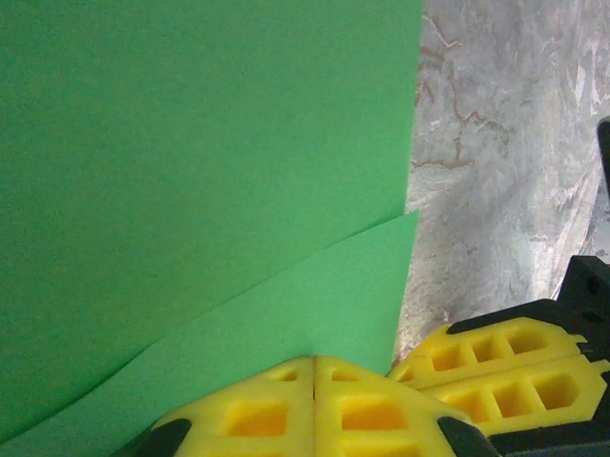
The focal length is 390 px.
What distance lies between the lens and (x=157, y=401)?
0.063 m

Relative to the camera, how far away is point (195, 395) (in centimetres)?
6.9

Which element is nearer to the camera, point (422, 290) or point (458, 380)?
point (458, 380)

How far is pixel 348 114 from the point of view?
8.5cm

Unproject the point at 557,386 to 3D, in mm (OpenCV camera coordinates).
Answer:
(69, 43, 105)

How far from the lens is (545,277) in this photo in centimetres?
32.4

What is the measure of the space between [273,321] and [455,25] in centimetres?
9.6

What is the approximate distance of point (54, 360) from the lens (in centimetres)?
5.1

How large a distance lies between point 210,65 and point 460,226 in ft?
0.394

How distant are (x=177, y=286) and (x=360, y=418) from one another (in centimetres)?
4.1

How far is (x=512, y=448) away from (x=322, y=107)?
0.298 feet

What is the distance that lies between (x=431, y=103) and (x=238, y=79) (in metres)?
0.068

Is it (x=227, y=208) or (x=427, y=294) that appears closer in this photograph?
(x=227, y=208)

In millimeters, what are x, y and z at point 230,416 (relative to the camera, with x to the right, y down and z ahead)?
(-13, 33, 68)

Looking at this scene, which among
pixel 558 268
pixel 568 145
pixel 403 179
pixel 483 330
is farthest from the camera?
pixel 558 268

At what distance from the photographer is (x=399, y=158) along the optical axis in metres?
0.103

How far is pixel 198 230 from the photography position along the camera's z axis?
2.50 inches

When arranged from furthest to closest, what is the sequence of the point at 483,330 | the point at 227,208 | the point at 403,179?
the point at 483,330 → the point at 403,179 → the point at 227,208

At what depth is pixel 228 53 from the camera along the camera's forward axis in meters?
0.060

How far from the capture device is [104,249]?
0.053m

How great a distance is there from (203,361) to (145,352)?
1.2 centimetres

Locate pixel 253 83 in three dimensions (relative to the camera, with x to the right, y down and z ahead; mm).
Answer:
(-9, -24, 65)
